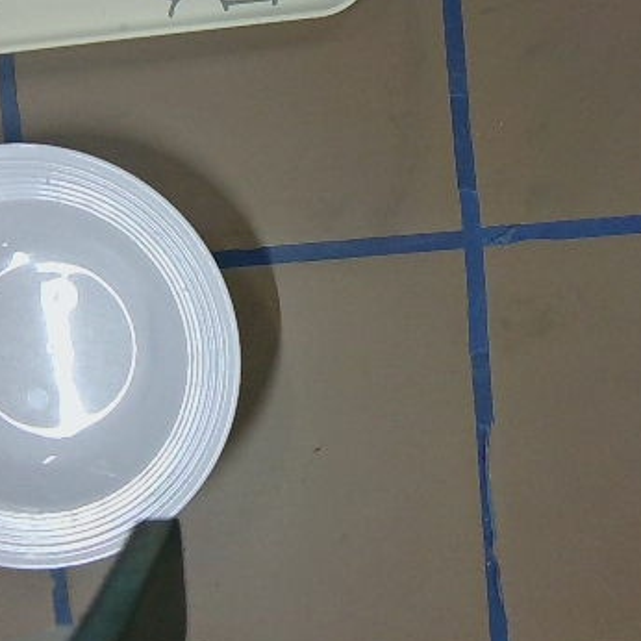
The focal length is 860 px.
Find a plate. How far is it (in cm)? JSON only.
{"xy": [25, 354], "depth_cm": 47.9}
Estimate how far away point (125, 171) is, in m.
0.437
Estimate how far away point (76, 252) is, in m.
0.469
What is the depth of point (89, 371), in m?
0.479
